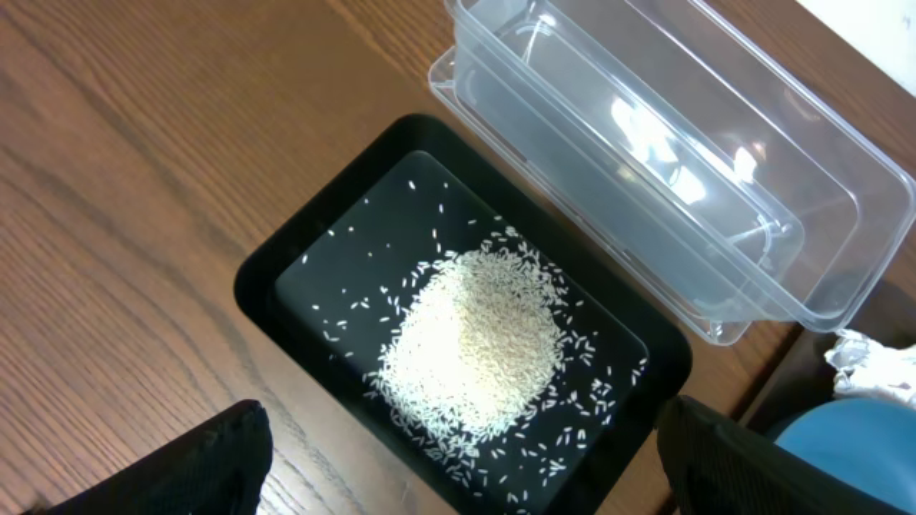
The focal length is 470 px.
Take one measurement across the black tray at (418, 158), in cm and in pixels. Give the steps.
Physical span ≈ 28.4 cm
Edge pixels: (318, 194), (623, 470)
Span in pixels = sqrt((623 - 318)^2 + (470 - 194)^2) = 411 px
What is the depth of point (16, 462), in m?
0.292
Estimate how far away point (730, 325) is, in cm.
36.7
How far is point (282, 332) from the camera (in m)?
0.326
